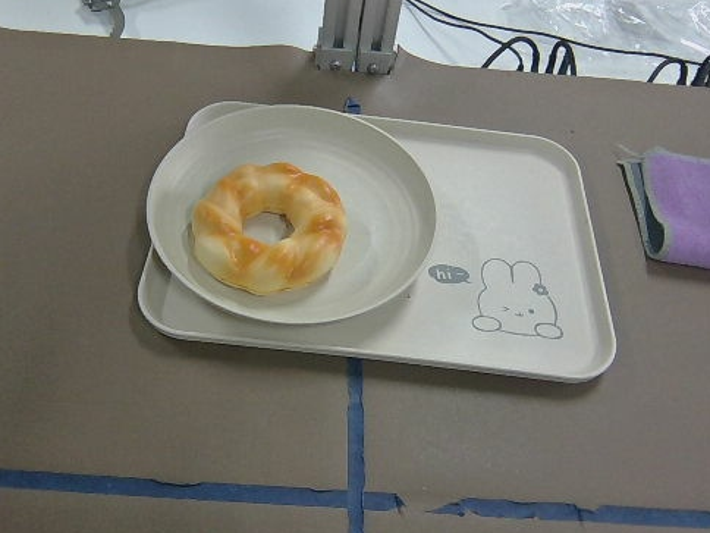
- quick check: the spot at column 641, row 109 or the spot at column 137, row 320 closer to cam?
= spot at column 137, row 320
- The spot at column 544, row 383 — depth (centimeters)?
= 43.5
- What's the distance from my viewpoint to the spot at column 112, row 436 (centimeters)?
= 38.0
- Estimate the camera's range to the spot at column 470, row 372. [centimeters]
= 43.4
- distance from camera to the spot at column 411, row 80 (centimeters)?
= 61.1
